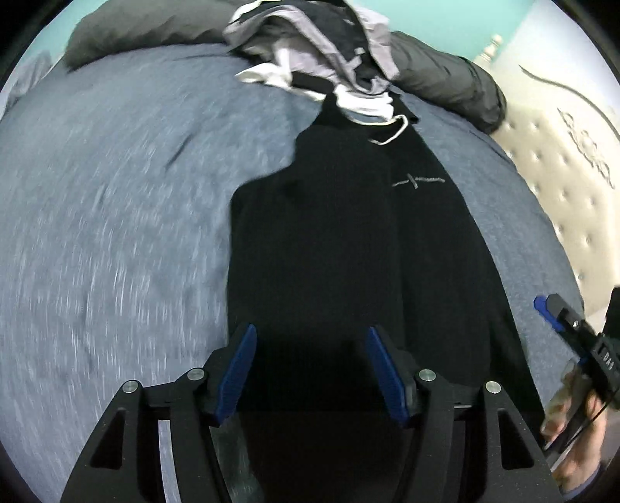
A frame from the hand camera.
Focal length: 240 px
How far does the camera sit from pixel (198, 324)? (Unit: centimetres)

15.7 centimetres.

quick q: the blue-grey textured bed cover at pixel (108, 232) under 7 centimetres from the cam?

No.

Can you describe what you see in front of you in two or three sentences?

A black garment is spread out on a bed, with a pile of black, grey and white clothing just beyond it and dark grey pillows at the back. My gripper's fingers, with blue pads, reach in from the bottom of the view. At the right, a person's hand is holding another gripper device.

Range to the point at pixel (341, 247)? (Unit: centimetres)

19.7 centimetres.

Distance of pixel (243, 162) from the lens? (Unit: centimetres)

23.8 centimetres.

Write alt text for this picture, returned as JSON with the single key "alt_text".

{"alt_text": "A gripper reaching toward a black garment laid out on a bed, with a heap of clothes and dark pillows behind it."}

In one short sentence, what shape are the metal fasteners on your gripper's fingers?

They are round.

